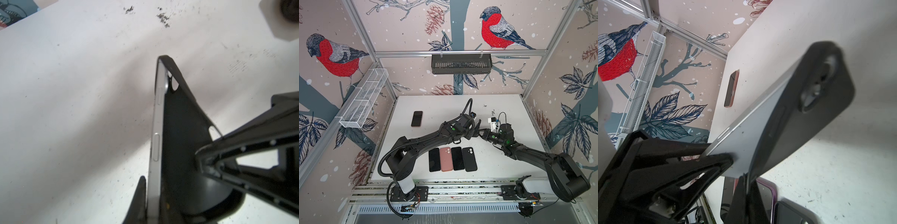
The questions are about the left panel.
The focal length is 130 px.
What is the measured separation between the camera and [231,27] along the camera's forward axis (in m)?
0.306

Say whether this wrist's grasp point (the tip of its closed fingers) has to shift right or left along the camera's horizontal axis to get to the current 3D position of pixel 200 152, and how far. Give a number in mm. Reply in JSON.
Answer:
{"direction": "right", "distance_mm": 38}

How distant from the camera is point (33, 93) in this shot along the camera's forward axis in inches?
10.35

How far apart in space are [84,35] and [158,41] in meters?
0.178

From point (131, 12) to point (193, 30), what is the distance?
16.3 cm

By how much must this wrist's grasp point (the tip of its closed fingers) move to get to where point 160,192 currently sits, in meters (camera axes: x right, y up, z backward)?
(0.006, 0.004, 0.020)

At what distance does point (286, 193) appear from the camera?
0.261ft

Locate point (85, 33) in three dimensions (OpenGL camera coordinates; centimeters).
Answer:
(-15.4, 17.9, -30.4)

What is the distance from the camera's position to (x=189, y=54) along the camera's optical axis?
0.939 feet

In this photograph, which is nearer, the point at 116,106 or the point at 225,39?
the point at 116,106

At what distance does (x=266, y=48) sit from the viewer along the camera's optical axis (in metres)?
0.290

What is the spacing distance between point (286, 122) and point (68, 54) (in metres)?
0.366

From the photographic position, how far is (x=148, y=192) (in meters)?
0.074

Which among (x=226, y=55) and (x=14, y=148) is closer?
(x=14, y=148)

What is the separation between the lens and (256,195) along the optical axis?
83mm

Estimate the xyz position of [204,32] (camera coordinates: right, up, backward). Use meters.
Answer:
(0.134, 0.181, -0.302)

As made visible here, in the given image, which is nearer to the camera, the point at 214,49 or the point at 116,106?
the point at 116,106

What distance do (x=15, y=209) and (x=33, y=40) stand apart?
324mm

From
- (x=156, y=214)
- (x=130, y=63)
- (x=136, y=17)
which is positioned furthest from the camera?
(x=136, y=17)

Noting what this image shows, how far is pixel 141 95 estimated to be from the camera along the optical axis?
0.851 ft

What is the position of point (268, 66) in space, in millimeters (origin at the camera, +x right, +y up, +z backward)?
(266, 96, -277)

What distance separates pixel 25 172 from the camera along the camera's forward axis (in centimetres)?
22.2

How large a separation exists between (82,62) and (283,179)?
1.131 ft

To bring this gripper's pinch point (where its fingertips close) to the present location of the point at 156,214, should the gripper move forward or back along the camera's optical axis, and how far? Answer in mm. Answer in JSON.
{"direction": "back", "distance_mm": 26}

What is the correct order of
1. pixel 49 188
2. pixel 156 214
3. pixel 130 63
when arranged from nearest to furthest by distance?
pixel 156 214, pixel 49 188, pixel 130 63

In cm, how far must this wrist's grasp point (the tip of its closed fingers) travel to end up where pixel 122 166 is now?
14.3

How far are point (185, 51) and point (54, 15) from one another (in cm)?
34.2
